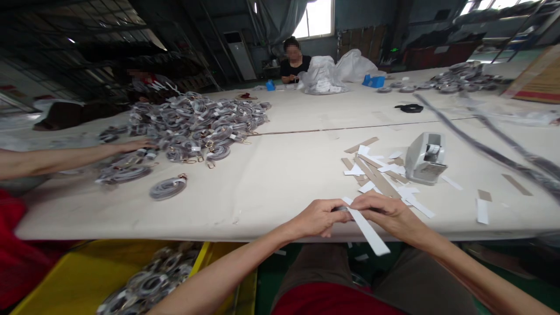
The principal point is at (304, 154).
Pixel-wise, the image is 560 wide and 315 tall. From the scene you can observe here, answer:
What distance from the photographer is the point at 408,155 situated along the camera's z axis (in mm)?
494

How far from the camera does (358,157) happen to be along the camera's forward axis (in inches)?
20.77

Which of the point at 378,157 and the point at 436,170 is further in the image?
the point at 378,157

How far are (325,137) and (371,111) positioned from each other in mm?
399

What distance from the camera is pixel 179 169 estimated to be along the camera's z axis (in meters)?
0.59

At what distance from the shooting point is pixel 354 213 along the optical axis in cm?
25.2

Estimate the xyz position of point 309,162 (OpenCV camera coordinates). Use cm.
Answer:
(1.9, 3.9, 53.2)

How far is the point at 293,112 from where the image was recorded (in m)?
0.93

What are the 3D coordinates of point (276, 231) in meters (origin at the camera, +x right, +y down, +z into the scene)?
(-0.049, 0.179, 0.246)

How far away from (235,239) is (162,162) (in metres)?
0.60

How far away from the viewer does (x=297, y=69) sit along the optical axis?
5.873 feet

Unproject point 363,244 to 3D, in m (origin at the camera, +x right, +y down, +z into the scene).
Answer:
(0.375, 0.762, 0.900)

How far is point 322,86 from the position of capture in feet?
3.73

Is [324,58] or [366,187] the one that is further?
[324,58]

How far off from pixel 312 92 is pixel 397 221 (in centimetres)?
130.9

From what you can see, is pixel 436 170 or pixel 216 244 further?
pixel 216 244

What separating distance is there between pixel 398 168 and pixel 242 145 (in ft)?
2.15

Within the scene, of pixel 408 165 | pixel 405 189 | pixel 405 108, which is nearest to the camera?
pixel 405 189

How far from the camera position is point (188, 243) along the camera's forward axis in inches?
31.53

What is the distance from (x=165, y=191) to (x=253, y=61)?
22.908 ft

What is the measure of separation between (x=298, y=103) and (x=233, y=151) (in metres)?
0.70

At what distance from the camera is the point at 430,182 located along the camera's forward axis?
0.40 m

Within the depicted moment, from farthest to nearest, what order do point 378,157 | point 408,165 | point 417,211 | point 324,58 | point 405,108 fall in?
point 324,58, point 405,108, point 378,157, point 408,165, point 417,211
